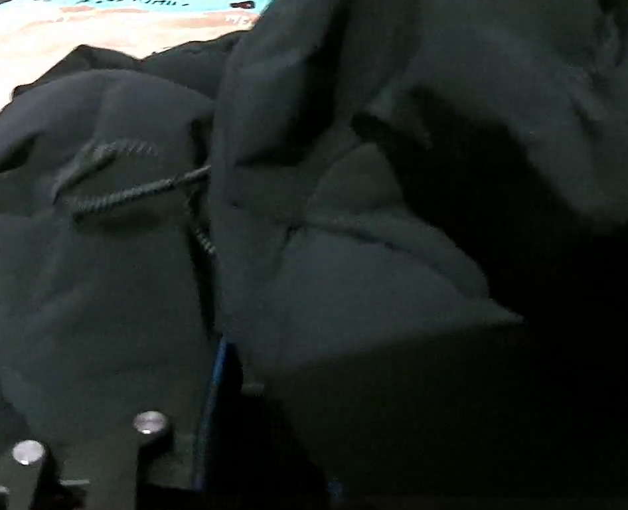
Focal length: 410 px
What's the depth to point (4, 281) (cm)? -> I'd estimate 11 centimeters.
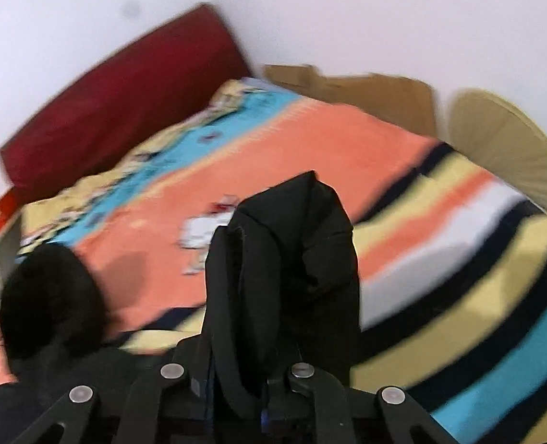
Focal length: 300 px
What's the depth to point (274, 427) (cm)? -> I'd estimate 6 centimeters.
